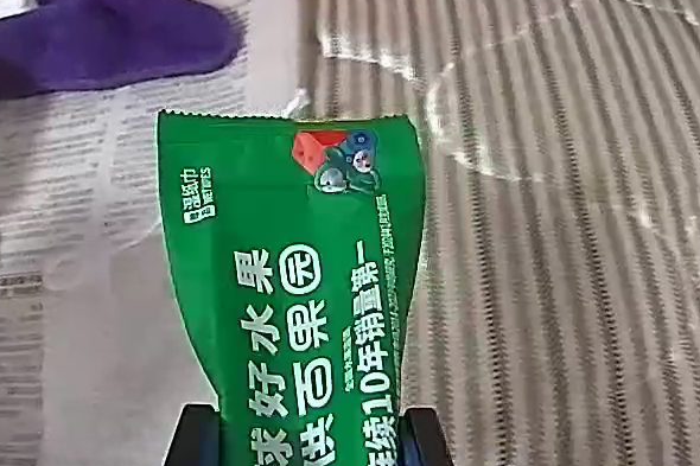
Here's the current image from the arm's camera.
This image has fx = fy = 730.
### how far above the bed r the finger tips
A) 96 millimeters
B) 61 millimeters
B) 61 millimeters

